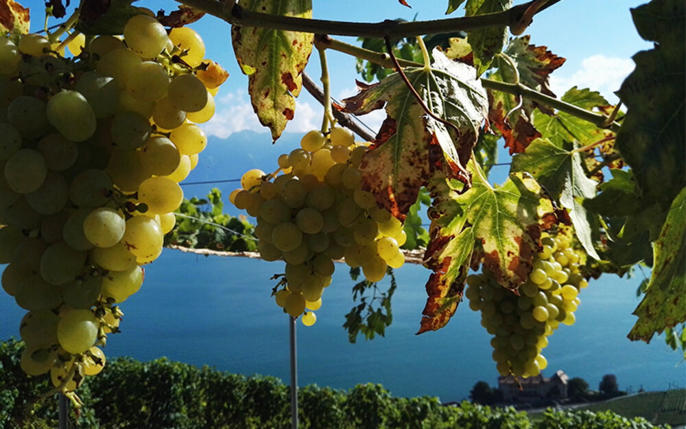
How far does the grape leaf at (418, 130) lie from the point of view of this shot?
Looks like 563 mm.

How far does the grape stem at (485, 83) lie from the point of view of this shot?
Looks like 680 mm.

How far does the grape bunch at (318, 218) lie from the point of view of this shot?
Looks like 625 mm.

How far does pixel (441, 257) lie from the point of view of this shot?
Looks like 618 mm.

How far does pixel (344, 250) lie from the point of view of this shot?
Looks like 649 mm.

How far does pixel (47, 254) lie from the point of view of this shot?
Looks like 497 mm.

